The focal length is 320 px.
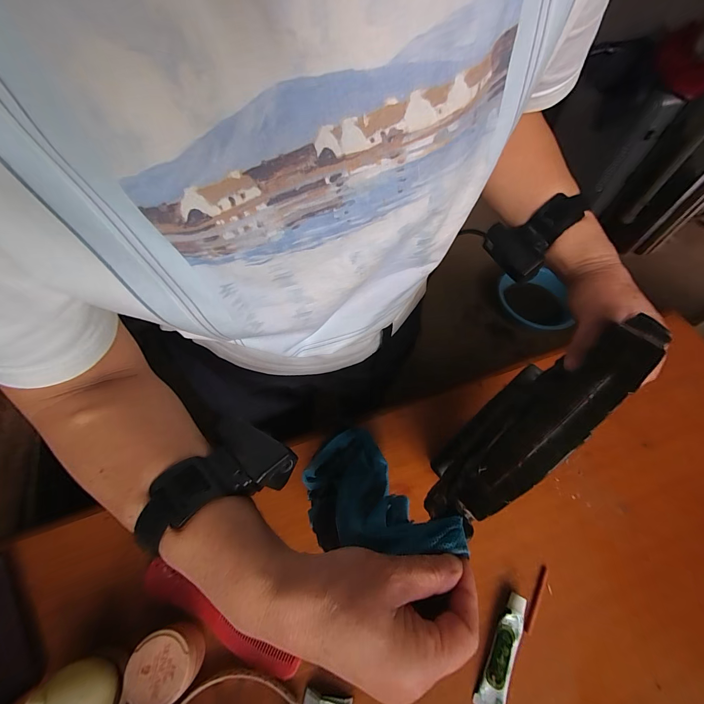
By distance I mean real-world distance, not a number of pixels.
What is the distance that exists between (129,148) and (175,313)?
0.09 m

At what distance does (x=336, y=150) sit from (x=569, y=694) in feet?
1.88

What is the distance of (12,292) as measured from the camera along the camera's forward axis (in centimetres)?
16.8

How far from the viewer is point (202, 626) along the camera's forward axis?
0.37 meters

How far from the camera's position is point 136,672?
32.4 centimetres

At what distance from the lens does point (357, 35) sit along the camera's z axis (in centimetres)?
14.9

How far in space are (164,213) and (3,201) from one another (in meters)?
0.06

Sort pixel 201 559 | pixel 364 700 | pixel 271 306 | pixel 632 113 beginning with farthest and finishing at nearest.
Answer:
pixel 632 113 > pixel 364 700 > pixel 271 306 > pixel 201 559

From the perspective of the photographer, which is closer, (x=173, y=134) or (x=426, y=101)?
(x=173, y=134)

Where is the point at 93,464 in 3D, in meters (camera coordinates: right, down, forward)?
(-0.170, 0.074, 0.211)

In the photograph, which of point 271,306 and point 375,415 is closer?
point 271,306

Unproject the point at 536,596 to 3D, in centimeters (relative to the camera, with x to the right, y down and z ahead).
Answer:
(22.5, 29.9, 39.1)

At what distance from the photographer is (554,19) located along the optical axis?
168 millimetres

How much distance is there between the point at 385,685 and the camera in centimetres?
16.4

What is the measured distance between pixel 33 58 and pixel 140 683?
0.49 m

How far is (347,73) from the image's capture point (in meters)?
0.16

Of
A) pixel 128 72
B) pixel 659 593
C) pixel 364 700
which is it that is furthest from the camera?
pixel 659 593

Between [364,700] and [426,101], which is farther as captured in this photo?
[364,700]

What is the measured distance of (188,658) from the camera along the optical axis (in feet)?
1.08

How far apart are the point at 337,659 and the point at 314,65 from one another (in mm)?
298

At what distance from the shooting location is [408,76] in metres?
0.16

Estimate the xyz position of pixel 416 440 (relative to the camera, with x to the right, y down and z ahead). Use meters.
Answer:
(0.098, 0.134, 0.489)

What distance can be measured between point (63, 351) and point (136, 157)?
135 mm
